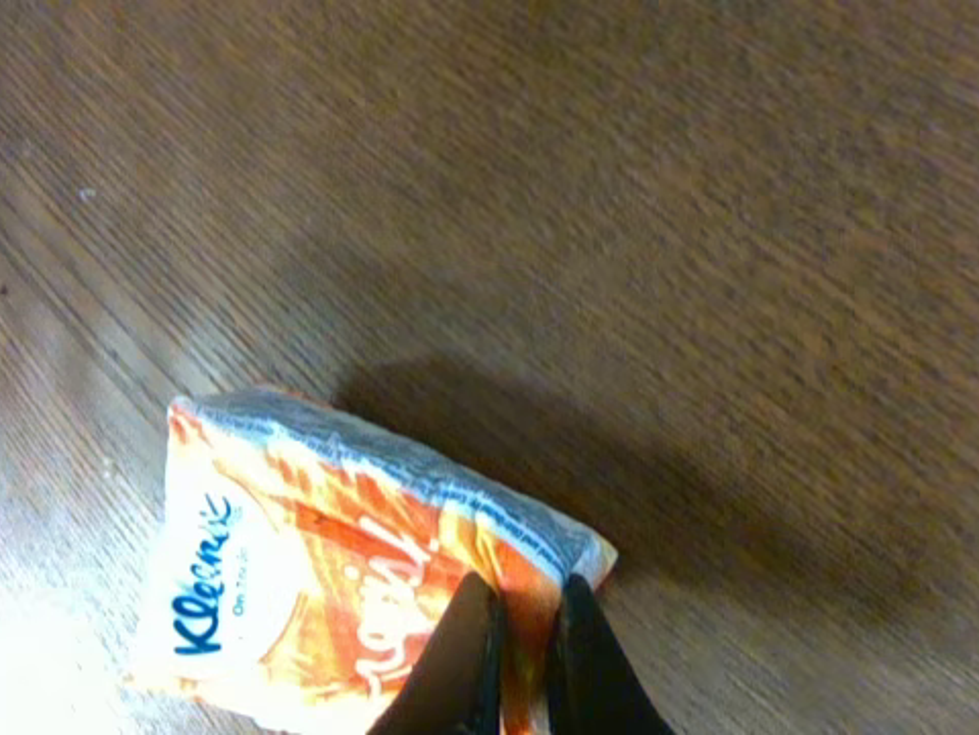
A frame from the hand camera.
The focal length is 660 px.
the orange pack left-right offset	Left 30 millimeters
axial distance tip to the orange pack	13 millimeters
